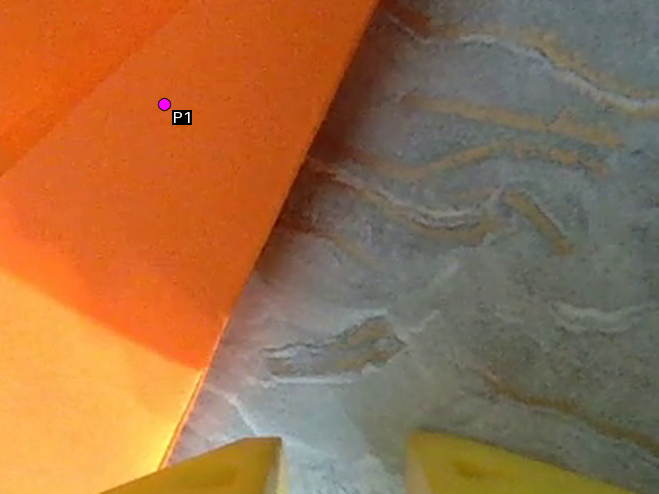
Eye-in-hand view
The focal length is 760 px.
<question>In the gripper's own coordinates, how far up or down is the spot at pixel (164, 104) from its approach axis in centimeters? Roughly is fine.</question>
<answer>up 5</answer>
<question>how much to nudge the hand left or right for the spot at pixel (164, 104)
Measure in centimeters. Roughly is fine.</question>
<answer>left 2</answer>
